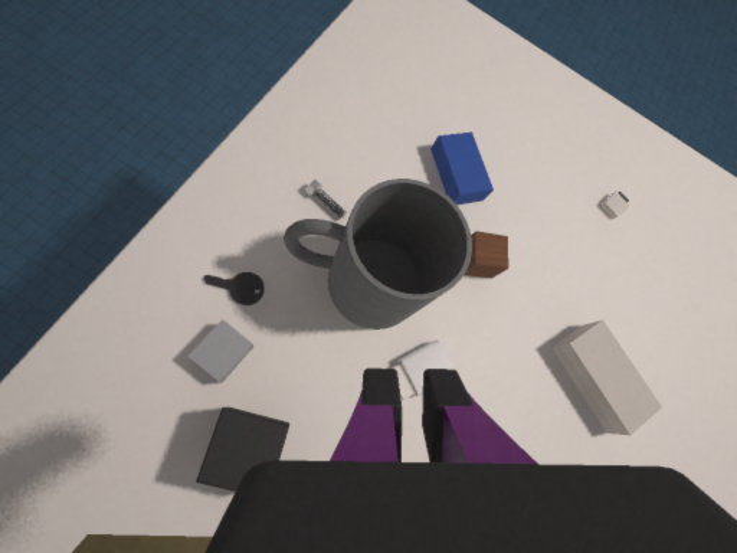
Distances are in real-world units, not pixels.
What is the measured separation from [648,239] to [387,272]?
274 millimetres

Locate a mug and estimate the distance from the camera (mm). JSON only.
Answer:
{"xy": [393, 248], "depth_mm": 344}

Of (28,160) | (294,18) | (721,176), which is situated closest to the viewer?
(721,176)

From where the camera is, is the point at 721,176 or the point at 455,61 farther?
the point at 721,176

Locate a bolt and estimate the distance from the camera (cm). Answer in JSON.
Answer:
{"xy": [327, 199], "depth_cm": 33.9}

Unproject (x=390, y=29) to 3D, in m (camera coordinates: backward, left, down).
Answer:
(-0.421, -0.023, -0.252)

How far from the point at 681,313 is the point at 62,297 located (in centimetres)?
125.3

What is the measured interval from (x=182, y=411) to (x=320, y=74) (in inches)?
12.23

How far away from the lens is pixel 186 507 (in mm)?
264

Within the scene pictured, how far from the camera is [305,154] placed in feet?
1.173

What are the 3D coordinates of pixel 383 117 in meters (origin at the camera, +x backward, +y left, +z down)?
(-0.386, -0.014, -0.149)

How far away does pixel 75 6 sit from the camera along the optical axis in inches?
50.90

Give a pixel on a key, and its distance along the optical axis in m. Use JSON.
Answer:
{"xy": [239, 287], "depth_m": 0.309}

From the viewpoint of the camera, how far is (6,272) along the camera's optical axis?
1.033 m

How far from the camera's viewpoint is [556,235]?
15.27 inches

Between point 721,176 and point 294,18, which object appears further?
point 294,18

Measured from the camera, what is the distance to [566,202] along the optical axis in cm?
40.2

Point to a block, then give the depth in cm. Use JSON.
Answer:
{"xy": [220, 350], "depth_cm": 28.0}

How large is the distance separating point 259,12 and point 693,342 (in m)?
1.589

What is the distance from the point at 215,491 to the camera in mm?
270

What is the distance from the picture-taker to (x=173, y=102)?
4.151 feet

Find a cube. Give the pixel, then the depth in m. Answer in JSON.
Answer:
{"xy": [241, 447], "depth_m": 0.243}

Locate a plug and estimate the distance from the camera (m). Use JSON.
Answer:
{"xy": [416, 365], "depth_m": 0.312}
